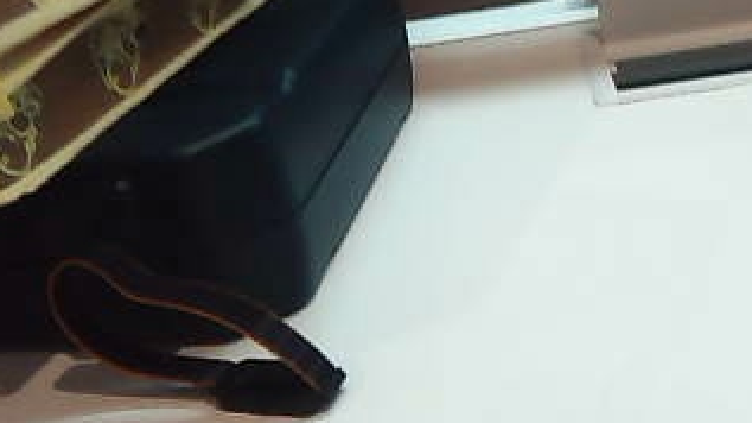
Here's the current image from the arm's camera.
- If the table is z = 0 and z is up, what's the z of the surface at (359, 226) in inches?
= 0.0
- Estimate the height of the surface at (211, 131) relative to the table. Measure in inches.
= 3.5
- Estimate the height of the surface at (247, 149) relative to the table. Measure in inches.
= 3.1
